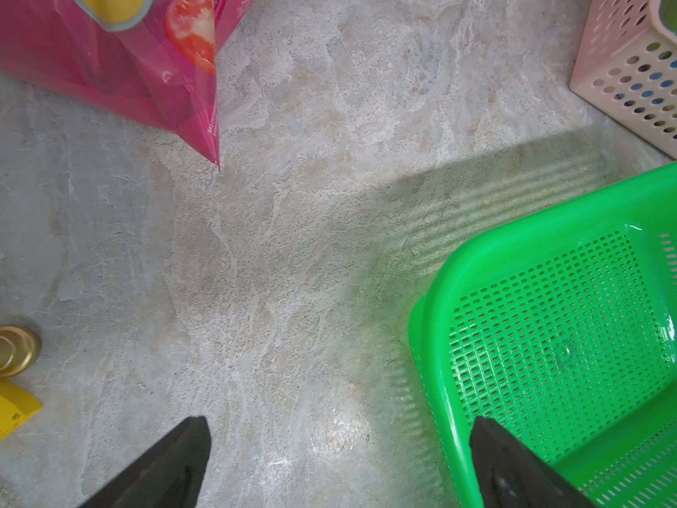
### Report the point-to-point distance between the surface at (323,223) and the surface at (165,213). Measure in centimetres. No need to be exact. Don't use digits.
Twelve centimetres.

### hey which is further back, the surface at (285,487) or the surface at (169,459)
The surface at (285,487).

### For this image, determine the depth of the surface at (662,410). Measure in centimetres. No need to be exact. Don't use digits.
Twenty-seven centimetres.

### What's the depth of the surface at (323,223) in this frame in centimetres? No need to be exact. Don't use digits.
Twenty-four centimetres.

